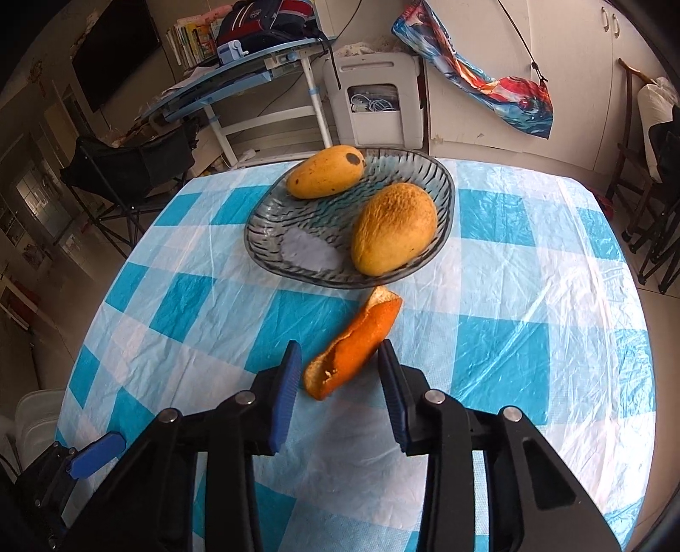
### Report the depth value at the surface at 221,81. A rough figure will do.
67cm

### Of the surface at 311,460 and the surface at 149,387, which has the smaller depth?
the surface at 311,460

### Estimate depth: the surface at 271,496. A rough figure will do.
9cm

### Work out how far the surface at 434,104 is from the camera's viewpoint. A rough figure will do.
75cm

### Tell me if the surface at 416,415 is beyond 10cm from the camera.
no

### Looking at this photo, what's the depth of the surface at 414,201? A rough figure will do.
13cm

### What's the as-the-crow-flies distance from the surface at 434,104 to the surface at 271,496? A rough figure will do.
109cm

